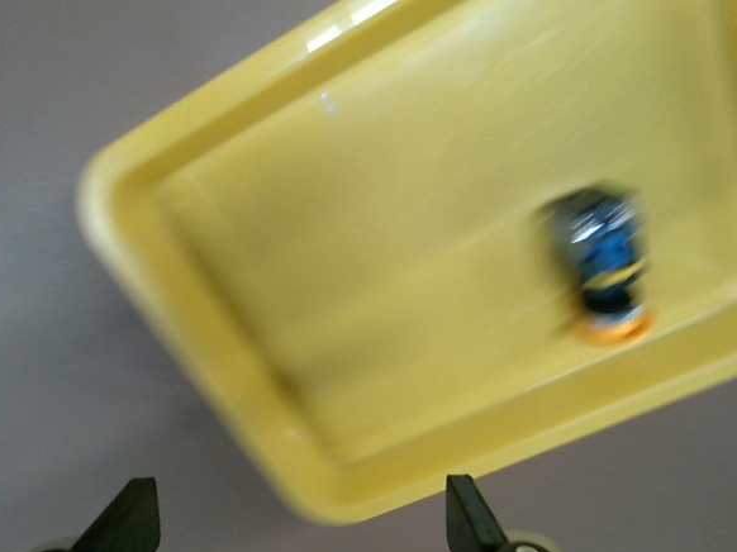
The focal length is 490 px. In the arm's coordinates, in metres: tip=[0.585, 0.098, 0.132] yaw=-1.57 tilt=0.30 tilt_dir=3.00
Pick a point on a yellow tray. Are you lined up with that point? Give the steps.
Yellow tray: pixel (322, 227)
Going straight down, the gripper lands at: (323, 314)
Gap right in the image ≈ -0.001 m
Gap up in the image ≈ 0.052 m
Image right, in the arm's axes = (cos(yaw), sin(yaw)) = (cos(-1.57), sin(-1.57)) = (0.001, -1.000)
Image up, in the arm's axes = (-sin(yaw), cos(yaw)) = (1.000, 0.001)
Move = gap right × image right + gap up × image up = -0.001 × (0.001, -1.000) + 0.052 × (1.000, 0.001) = (0.052, 0.001) m
Goal = tip + move = (0.585, 0.098) + (0.052, 0.001) = (0.637, 0.099) m
Length of the move = √(0.052² + 0.001²) = 0.052 m
Lined up (within 0.02 m)? 0.052 ≥ 0.02, so no
